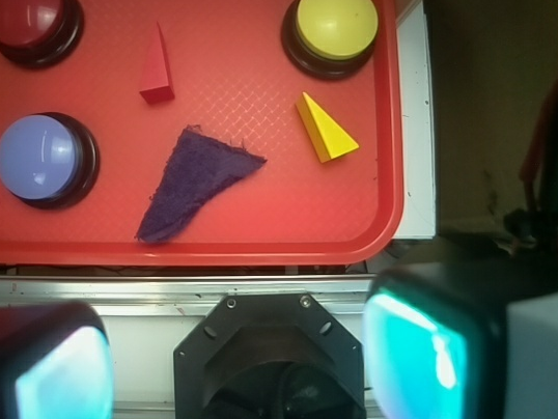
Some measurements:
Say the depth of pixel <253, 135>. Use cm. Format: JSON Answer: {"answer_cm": 29.5}
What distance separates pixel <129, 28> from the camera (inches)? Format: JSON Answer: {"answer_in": 11.2}
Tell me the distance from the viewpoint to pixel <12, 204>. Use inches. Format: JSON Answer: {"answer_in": 10.4}
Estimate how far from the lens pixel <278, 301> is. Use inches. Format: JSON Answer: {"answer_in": 10.4}
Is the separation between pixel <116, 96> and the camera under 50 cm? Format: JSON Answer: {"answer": true}
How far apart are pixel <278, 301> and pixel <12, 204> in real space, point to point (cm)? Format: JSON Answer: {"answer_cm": 23.9}
